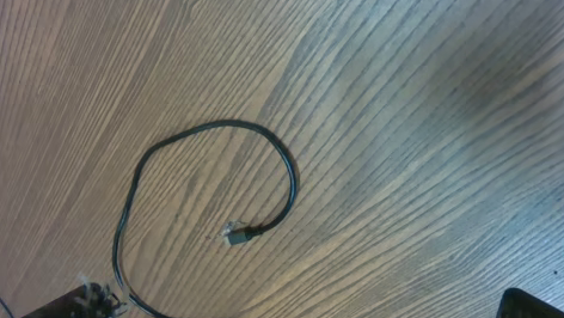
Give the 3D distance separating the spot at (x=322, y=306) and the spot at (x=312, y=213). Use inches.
About 3.6 inches apart.
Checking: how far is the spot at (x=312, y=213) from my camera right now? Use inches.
Roughly 12.6 inches from the viewpoint.
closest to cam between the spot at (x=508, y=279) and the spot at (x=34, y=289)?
That's the spot at (x=508, y=279).
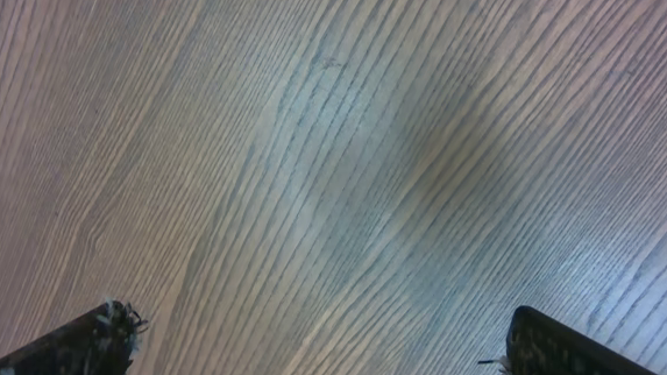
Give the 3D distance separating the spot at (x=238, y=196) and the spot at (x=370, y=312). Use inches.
About 5.7 inches apart.
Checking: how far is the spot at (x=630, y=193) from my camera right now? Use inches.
Roughly 10.6 inches from the viewpoint.
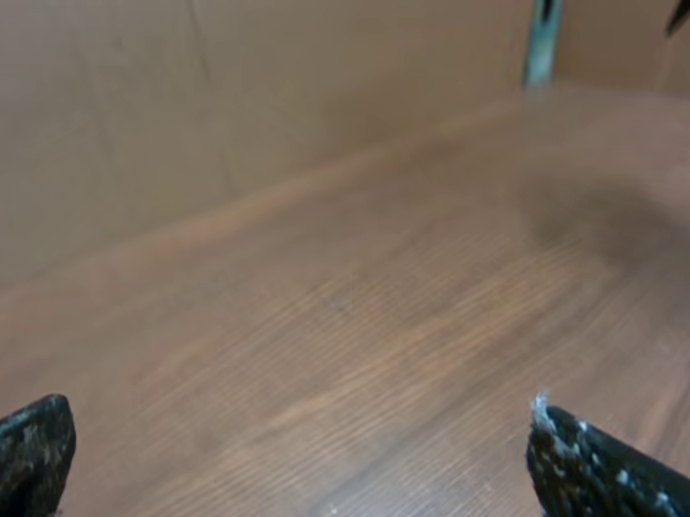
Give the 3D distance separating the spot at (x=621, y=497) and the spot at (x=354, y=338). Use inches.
About 13.7 inches apart.
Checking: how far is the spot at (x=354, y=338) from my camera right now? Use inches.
Roughly 16.4 inches from the viewpoint.
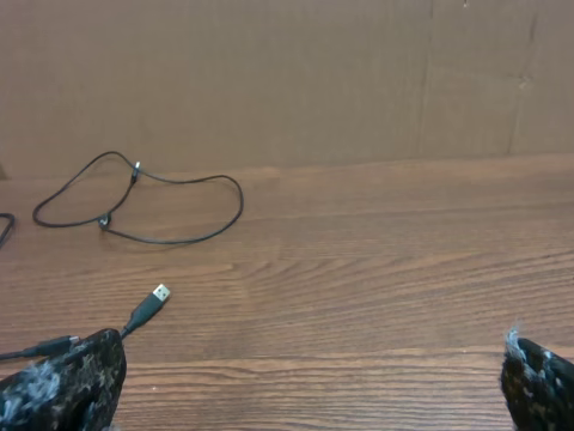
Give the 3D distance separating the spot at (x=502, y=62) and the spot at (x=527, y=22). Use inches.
About 2.3 inches apart.
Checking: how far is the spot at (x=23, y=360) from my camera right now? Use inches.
Roughly 12.9 inches from the viewpoint.
